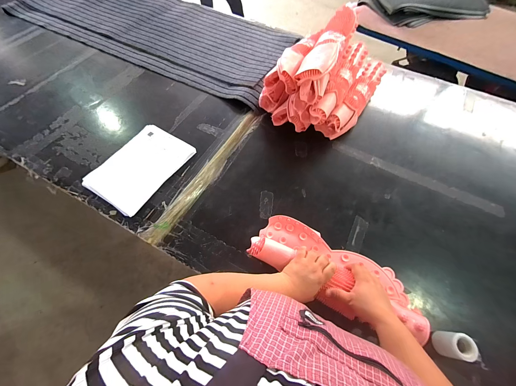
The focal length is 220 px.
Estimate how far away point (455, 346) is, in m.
0.469
